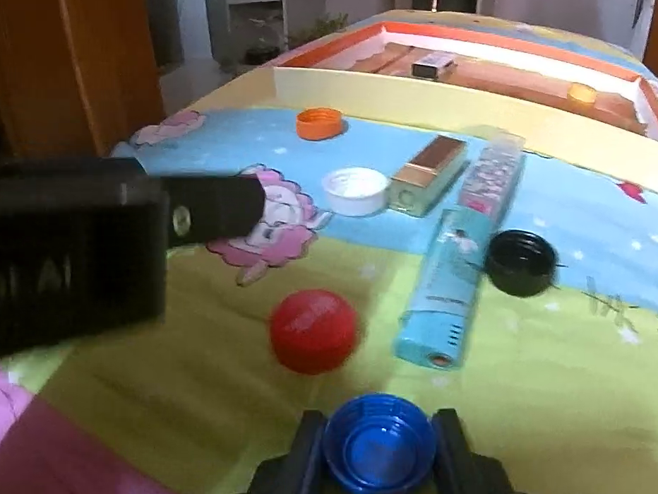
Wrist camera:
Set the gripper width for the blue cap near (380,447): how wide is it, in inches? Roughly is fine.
1 in
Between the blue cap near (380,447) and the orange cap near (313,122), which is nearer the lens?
the blue cap
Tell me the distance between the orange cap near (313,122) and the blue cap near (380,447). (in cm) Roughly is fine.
23 cm
